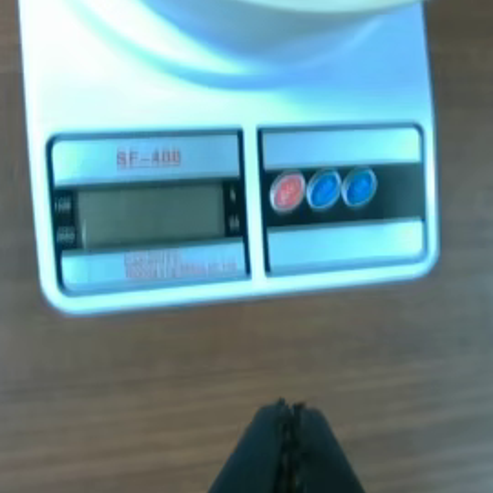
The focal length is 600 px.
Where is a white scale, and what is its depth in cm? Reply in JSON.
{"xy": [232, 170], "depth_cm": 21.8}
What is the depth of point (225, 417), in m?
0.234
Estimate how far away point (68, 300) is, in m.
0.205
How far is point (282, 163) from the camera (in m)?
0.223
